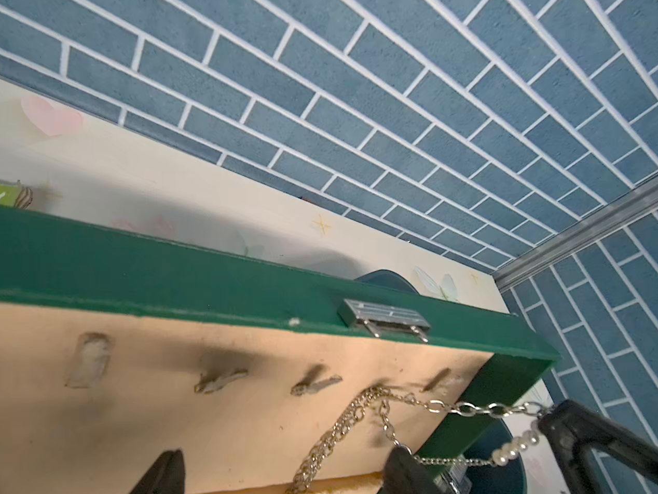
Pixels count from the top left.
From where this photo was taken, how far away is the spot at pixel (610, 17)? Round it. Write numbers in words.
forty-two centimetres
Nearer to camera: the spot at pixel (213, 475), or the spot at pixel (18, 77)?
the spot at pixel (213, 475)
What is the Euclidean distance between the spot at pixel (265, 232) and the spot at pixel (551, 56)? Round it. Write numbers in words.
thirty-eight centimetres
